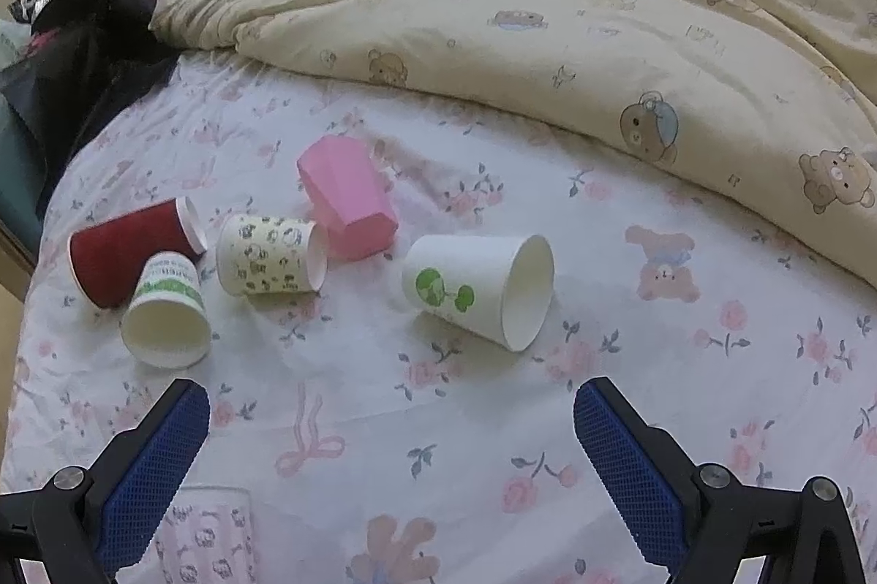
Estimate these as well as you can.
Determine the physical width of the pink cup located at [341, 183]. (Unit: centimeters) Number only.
6.0
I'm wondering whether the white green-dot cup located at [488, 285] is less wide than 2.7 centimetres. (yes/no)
No.
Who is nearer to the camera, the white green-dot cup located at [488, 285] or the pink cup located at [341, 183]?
white green-dot cup
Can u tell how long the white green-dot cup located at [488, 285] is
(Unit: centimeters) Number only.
9.6
